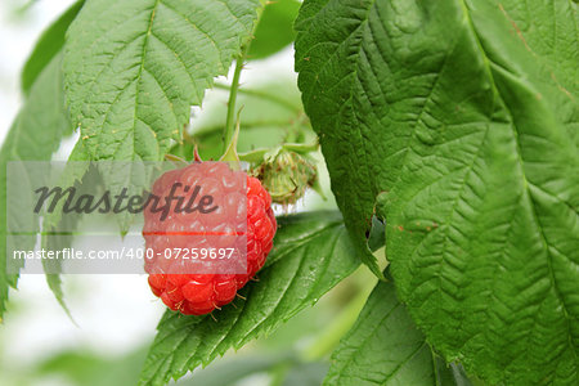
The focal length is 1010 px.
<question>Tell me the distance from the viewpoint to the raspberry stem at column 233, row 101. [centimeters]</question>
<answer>It's roughly 15.4 centimeters from the lens.</answer>
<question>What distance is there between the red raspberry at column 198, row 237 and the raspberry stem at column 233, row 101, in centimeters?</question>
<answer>2.2 centimeters or so.</answer>
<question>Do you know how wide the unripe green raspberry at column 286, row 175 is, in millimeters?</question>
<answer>I'd put it at 10 millimeters.</answer>
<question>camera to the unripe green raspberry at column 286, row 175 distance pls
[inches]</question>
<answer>6.3 inches, roughly.</answer>
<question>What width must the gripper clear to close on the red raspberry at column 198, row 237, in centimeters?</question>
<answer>Somewhere near 1.9 centimeters.</answer>
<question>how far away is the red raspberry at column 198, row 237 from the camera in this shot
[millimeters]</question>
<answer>Looks like 148 millimeters.</answer>
